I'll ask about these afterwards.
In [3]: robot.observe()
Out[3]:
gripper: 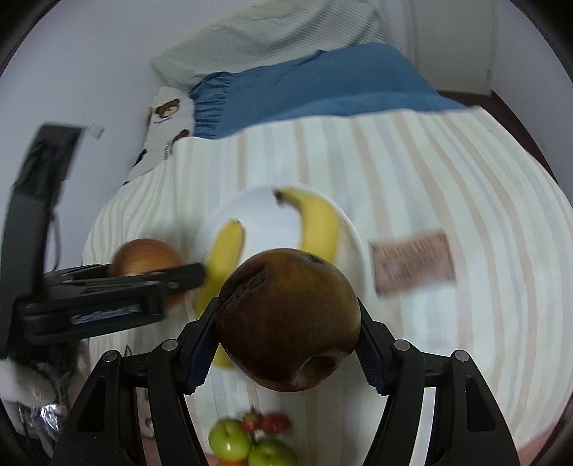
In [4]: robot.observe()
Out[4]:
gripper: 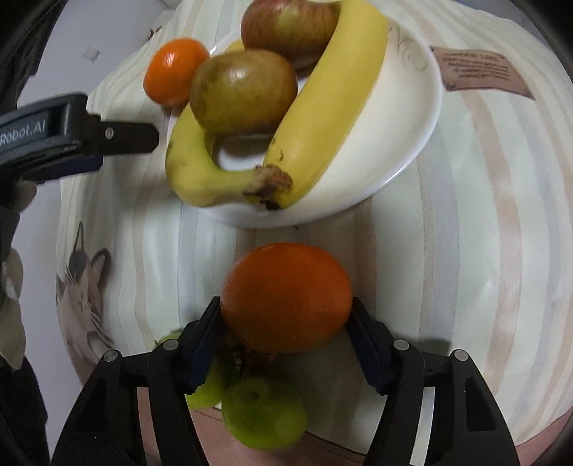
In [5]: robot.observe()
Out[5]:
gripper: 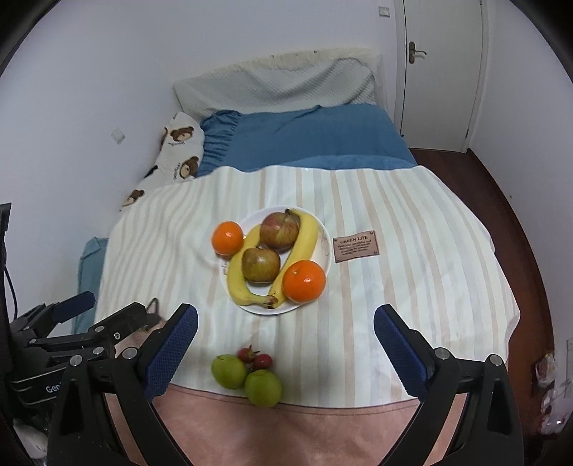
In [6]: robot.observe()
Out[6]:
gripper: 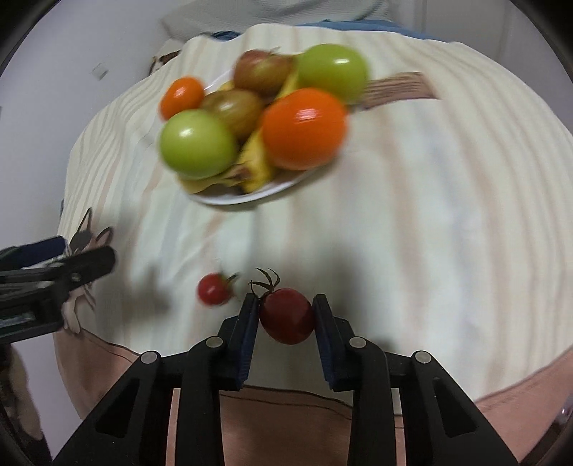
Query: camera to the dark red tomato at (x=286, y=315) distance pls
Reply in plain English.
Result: Judging by eye, the dark red tomato at (x=286, y=315) is 4.1 inches from the camera.
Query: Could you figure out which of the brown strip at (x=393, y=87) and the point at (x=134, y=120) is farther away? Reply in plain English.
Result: Between the brown strip at (x=393, y=87) and the point at (x=134, y=120), the one lying at greater depth is the point at (x=134, y=120).
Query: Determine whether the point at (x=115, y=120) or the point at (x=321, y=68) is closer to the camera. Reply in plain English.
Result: Checking the point at (x=115, y=120) against the point at (x=321, y=68), the one with less depth is the point at (x=321, y=68).
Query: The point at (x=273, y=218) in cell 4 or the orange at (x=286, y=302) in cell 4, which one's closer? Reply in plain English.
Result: In the comparison between the orange at (x=286, y=302) in cell 4 and the point at (x=273, y=218) in cell 4, the closer to the camera is the orange at (x=286, y=302) in cell 4.
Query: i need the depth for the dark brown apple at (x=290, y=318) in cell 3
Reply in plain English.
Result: The z-distance from the camera to the dark brown apple at (x=290, y=318) in cell 3 is 2.9 inches.
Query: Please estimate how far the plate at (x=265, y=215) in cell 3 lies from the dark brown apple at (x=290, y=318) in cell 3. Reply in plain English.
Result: The straight-line distance between the plate at (x=265, y=215) in cell 3 and the dark brown apple at (x=290, y=318) in cell 3 is 7.7 inches.
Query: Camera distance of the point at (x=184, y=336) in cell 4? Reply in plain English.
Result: The photo places the point at (x=184, y=336) in cell 4 at a depth of 3.1 inches.
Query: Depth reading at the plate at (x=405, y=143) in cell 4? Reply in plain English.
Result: The distance from the camera to the plate at (x=405, y=143) in cell 4 is 3.4 inches.
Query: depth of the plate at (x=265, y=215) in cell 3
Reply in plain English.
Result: Along the camera's viewing axis, the plate at (x=265, y=215) in cell 3 is 10.2 inches out.
